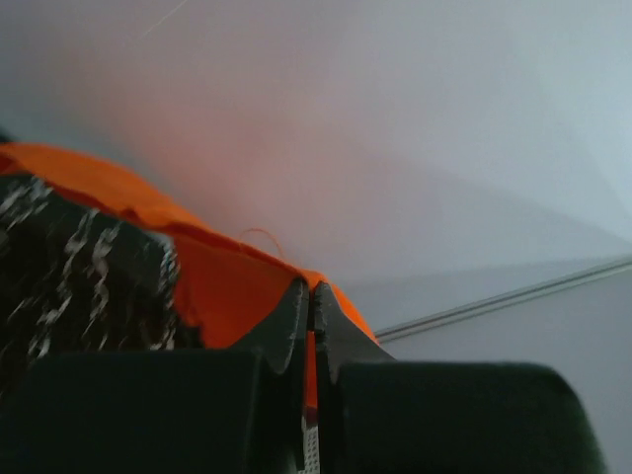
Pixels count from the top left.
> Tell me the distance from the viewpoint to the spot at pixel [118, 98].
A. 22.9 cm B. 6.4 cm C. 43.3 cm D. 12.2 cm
C
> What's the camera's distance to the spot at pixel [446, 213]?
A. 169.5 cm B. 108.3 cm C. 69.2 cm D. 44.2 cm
C
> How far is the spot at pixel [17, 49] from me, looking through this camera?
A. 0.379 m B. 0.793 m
A
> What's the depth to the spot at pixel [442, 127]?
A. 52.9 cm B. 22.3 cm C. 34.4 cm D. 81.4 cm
A
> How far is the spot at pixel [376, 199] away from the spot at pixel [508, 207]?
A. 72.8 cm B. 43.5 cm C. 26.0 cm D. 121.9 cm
C
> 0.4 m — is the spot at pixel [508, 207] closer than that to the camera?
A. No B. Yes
A
